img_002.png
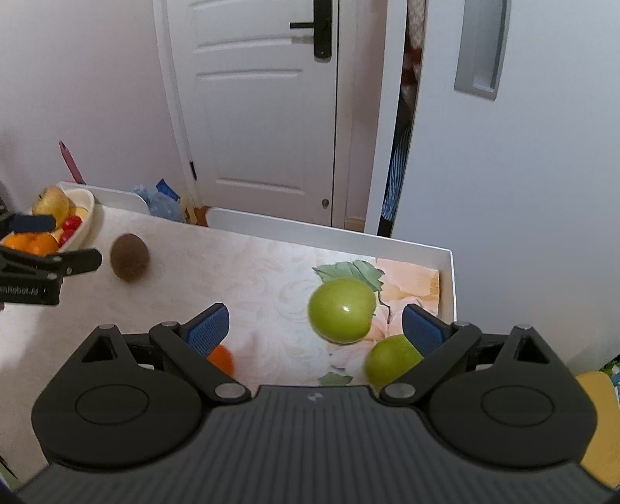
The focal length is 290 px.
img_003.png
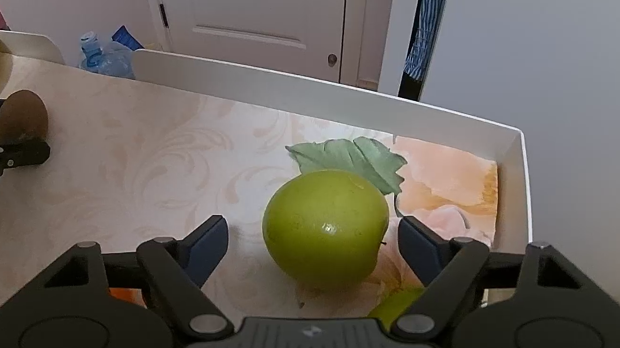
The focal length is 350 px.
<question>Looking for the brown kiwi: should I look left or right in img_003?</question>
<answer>left</answer>
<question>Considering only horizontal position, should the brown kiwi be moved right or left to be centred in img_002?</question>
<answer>right</answer>
